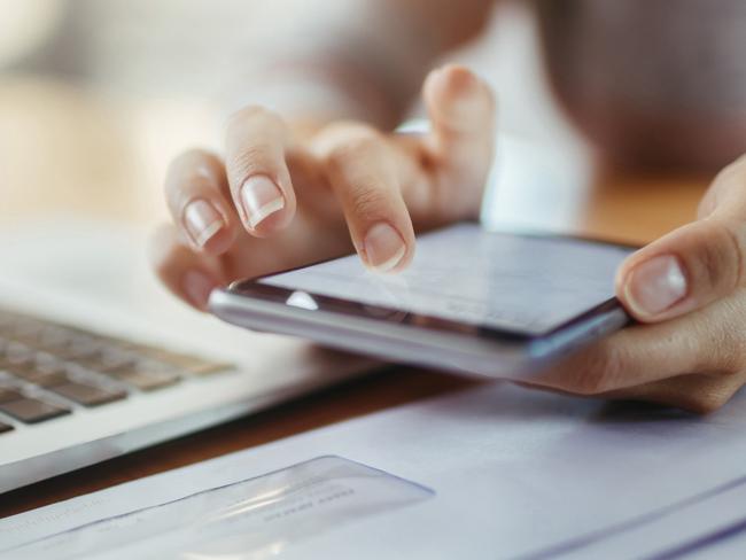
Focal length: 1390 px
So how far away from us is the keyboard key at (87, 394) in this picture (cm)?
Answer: 36.0 centimetres
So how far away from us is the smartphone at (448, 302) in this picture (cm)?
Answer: 31.9 centimetres
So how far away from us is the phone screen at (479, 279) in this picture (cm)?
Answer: 34.9 centimetres
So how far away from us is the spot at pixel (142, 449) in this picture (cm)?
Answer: 34.9 centimetres
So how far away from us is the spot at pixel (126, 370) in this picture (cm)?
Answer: 38.1 centimetres
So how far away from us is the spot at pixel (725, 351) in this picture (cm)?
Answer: 34.4 centimetres
